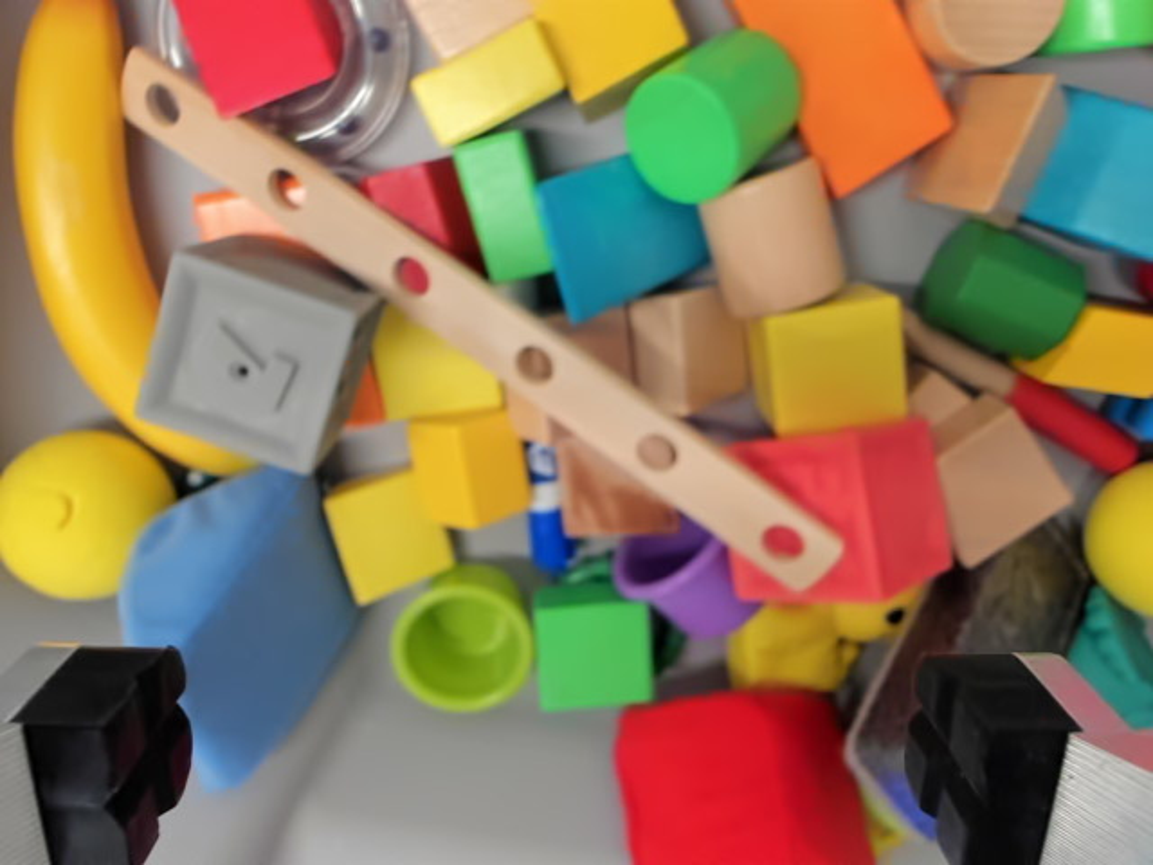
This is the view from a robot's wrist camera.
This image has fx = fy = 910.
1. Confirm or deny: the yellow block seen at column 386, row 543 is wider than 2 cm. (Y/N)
Y
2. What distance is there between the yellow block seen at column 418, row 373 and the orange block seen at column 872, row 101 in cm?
About 18.3 cm, straight-line.
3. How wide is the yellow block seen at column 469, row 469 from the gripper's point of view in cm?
That'd be about 4.0 cm.
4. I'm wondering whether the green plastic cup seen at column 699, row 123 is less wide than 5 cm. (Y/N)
Y
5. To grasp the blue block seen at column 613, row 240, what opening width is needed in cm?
roughly 4.5 cm
